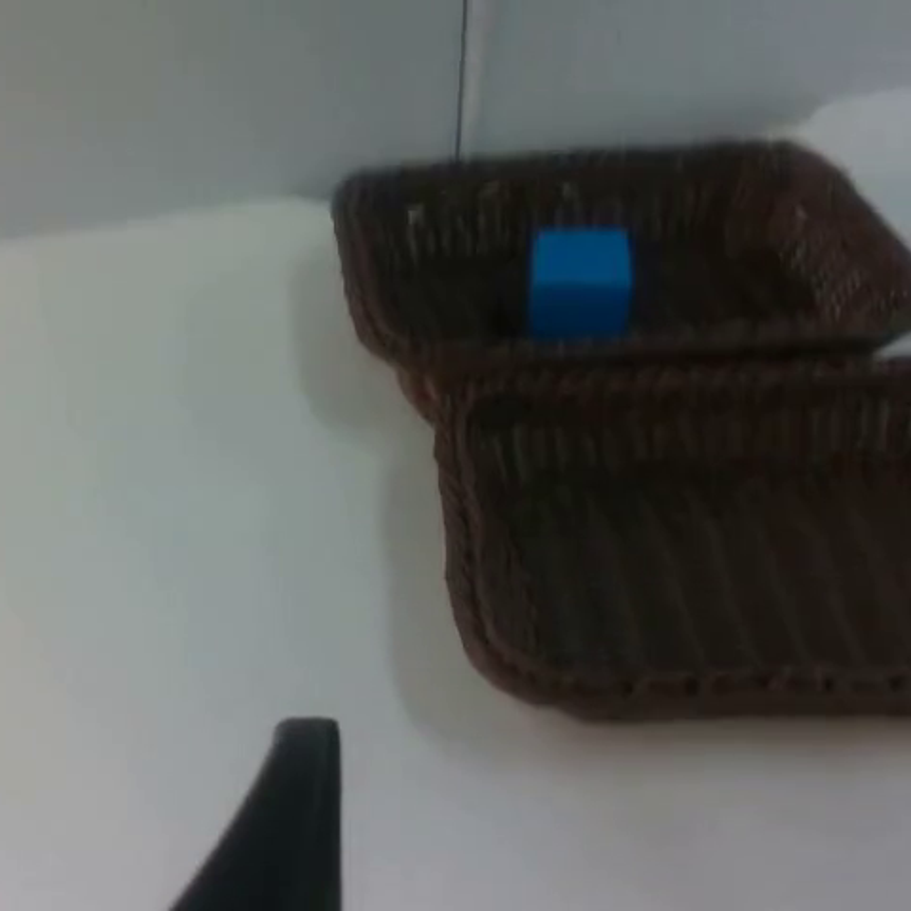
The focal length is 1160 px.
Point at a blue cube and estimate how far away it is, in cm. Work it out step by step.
Position in the image: (581, 276)
Endpoints: (530, 285), (631, 285)
Size in pixels = 631 - 530 = 101 px
Physical size ≈ 5.0 cm
Distance = focal length · physical size / size in pixels = 1160 · 5.0 / 101 = 57.4 cm
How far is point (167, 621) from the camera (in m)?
0.527
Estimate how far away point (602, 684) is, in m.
0.421
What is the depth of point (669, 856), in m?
0.438
